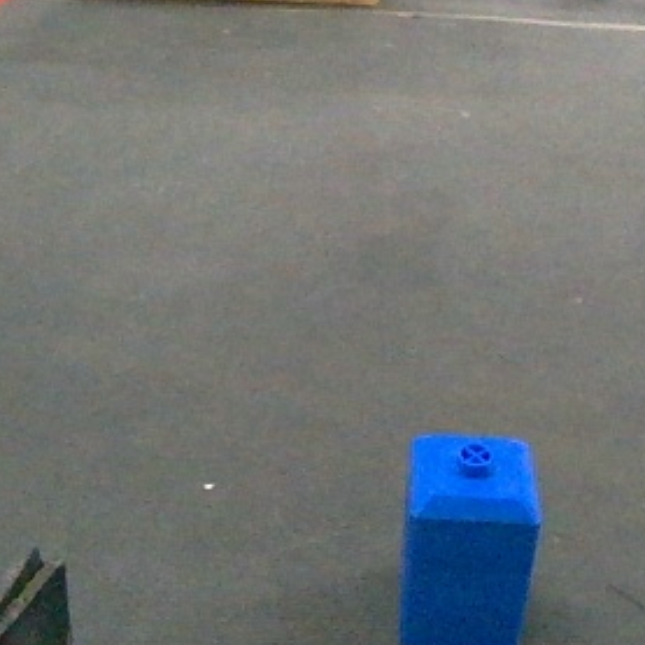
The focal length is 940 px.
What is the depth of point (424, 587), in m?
0.33
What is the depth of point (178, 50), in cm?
113.1
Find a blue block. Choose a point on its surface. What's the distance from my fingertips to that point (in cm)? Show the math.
Where the fingertips would meet: pixel (463, 560), depth ≈ 10.0 cm
Blue block: pixel (471, 529), depth ≈ 31.6 cm
Forward = object depth − fingertip depth = 31.6 − 10.0 = 21.6 cm
Right of the fingertips ≈ 2.1 cm
Down from the fingertips ≈ 3.9 cm
Straight-line distance = √(forward² + right² + down²) = √(21.6² + 2.1² + 3.9²) = 22.0 cm
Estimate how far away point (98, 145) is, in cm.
82.7
